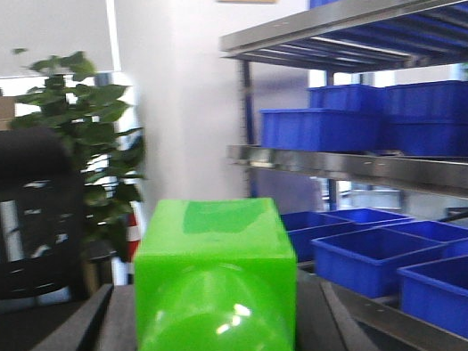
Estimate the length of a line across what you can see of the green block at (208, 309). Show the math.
Actual size ~ 3.1 cm
Edges: (135, 309), (295, 309)
Apparent size = 295 - 135 = 160 px
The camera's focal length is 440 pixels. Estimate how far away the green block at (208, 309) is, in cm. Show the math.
Distance = focal length * actual size / apparent size = 440 * 3.1 / 160 = 8.5 cm
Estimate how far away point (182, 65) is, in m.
2.11
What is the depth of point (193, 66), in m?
2.13
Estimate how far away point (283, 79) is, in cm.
234.9
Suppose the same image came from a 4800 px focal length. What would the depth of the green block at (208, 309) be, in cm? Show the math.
Distance = focal length * actual size / apparent size = 4800 * 3.1 / 160 = 93.0 cm
